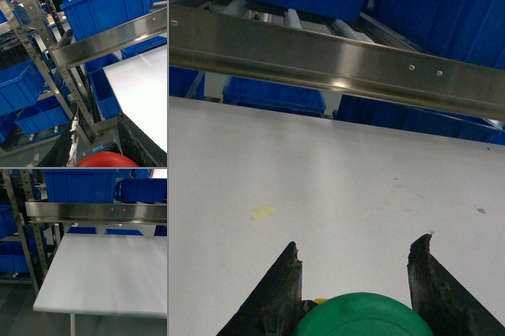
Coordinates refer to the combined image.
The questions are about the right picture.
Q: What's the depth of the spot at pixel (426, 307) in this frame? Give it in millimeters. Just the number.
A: 80
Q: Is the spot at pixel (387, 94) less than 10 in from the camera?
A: No
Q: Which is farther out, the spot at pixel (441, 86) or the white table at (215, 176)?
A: spot at pixel (441, 86)
